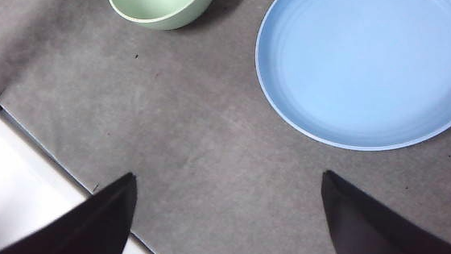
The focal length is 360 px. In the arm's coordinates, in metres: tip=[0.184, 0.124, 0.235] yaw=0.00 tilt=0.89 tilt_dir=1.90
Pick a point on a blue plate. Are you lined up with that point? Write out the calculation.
Blue plate: pixel (368, 44)
Going straight down, the gripper lands at: (323, 239)
Offset right in the image ≈ 0.062 m
Offset up in the image ≈ 0.173 m
Image right, in the arm's axes = (cos(yaw), sin(yaw)) = (cos(0.00), sin(0.00)) = (1.000, 0.000)
Image up, in the arm's axes = (-sin(yaw), cos(yaw)) = (0.000, 1.000)
Move = offset right × image right + offset up × image up = 0.062 × (1.000, 0.000) + 0.173 × (0.000, 1.000) = (0.062, 0.173) m
New position = tip + move = (0.184, 0.124) + (0.062, 0.173) = (0.246, 0.297) m
Length of the move = √(0.062² + 0.173²) = 0.184 m
Lined up (within 0.02 m)? 0.184 ≥ 0.02, so no
